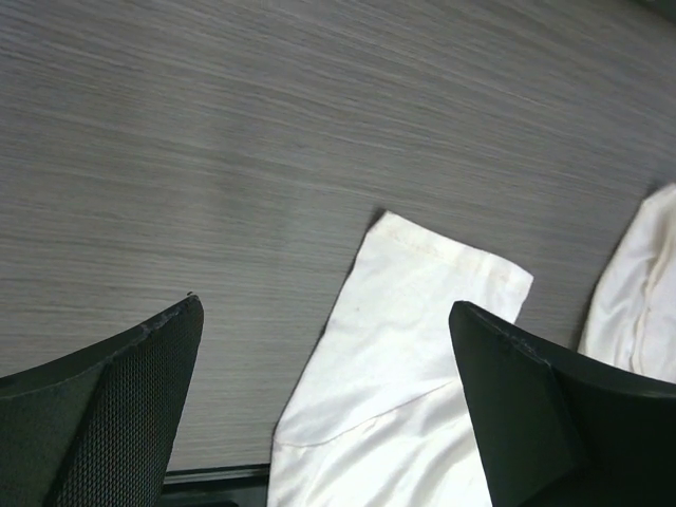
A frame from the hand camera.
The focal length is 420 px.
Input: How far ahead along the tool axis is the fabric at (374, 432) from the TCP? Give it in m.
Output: Still 0.030 m.
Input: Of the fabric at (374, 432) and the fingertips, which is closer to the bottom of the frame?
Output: The fabric at (374, 432) is nearer the bottom of the frame than the fingertips.
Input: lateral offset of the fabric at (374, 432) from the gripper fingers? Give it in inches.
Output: About 1.4 in right, I think.
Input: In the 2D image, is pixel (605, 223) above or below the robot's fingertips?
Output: In the 2D image, pixel (605, 223) is above the robot's fingertips.
